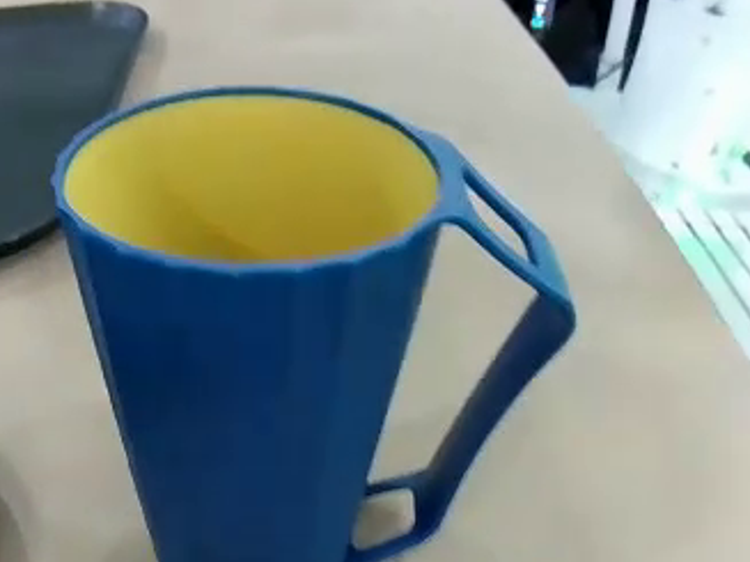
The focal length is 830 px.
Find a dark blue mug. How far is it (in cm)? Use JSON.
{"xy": [255, 386], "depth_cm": 15.4}
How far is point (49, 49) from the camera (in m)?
0.527
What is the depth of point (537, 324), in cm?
17.3
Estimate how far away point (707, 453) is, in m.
0.263
